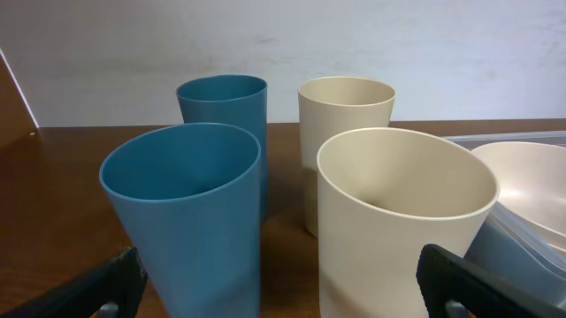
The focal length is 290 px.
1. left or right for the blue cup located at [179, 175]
left
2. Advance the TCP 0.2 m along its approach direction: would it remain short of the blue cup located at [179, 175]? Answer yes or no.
No
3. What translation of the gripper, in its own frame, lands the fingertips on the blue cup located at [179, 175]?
Left: 0.075 m, then down: 0.030 m, then forward: 0.111 m
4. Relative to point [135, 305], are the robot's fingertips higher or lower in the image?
Higher
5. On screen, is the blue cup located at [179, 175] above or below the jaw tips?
Above
